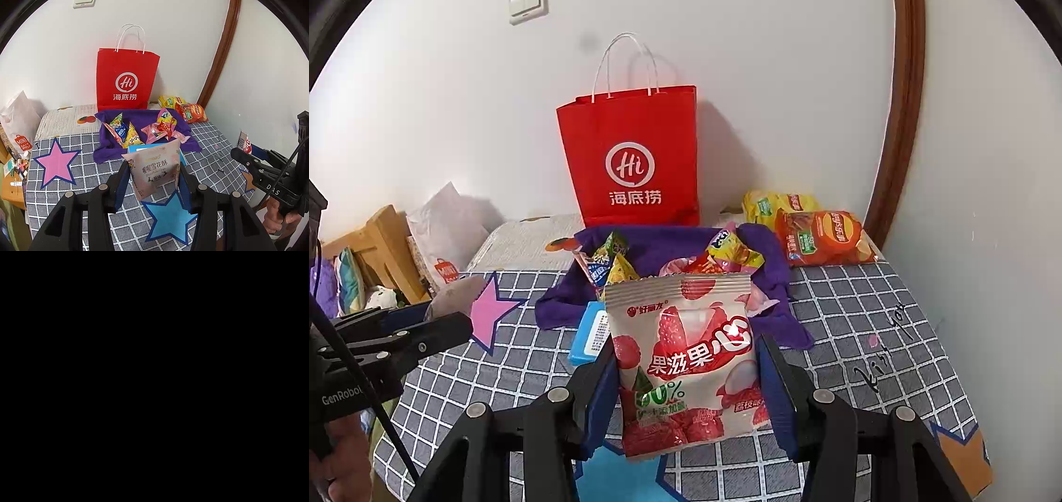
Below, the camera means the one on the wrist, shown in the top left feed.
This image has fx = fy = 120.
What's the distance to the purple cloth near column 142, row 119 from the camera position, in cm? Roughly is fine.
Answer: 51 cm
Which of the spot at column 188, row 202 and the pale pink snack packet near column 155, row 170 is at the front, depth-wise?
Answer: the spot at column 188, row 202
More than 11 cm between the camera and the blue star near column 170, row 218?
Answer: yes
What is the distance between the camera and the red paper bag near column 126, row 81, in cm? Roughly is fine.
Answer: 40 cm
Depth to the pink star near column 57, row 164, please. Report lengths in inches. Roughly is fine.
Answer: 11 in
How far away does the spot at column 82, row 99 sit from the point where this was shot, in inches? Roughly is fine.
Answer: 19 in
